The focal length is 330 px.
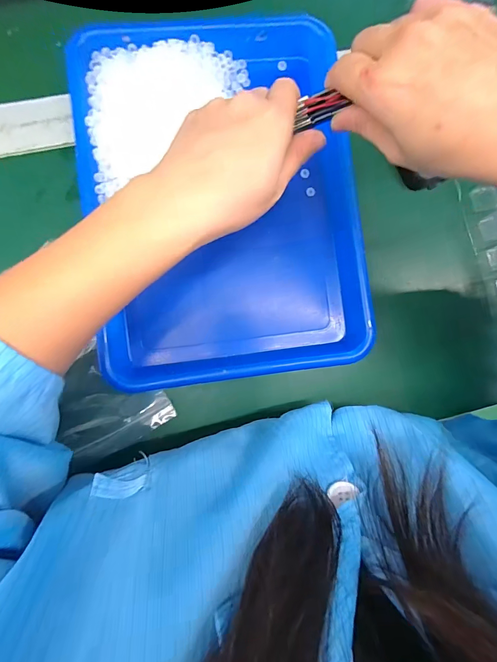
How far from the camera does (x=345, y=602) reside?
0.465ft

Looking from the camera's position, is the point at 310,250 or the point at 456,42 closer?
the point at 456,42

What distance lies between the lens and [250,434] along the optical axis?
0.800 ft

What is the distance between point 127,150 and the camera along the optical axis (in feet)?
1.00

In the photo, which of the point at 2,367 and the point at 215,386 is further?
the point at 215,386

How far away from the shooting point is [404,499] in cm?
19.0

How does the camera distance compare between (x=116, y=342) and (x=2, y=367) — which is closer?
(x=2, y=367)

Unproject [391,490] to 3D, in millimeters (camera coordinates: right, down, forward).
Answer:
(85, 96, 196)

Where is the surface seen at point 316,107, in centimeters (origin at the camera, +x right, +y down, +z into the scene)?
(4.4, -14.7, 21.4)

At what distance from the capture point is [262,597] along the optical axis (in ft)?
0.45

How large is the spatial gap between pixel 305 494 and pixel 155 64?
37.7 cm

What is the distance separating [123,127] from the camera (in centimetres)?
30.2

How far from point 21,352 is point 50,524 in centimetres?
8.6

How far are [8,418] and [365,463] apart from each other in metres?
0.21

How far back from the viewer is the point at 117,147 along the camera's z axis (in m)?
0.30

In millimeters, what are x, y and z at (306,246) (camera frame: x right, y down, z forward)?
(60, -87, 337)

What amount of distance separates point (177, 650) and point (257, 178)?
0.736ft

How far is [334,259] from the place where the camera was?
1.073 ft

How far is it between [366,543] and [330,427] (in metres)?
0.09

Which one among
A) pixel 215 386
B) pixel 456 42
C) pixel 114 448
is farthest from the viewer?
pixel 215 386

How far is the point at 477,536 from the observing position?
0.16m

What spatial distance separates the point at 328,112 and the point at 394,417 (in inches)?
8.74

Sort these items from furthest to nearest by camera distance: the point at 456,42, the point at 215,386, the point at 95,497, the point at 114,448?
1. the point at 215,386
2. the point at 114,448
3. the point at 95,497
4. the point at 456,42
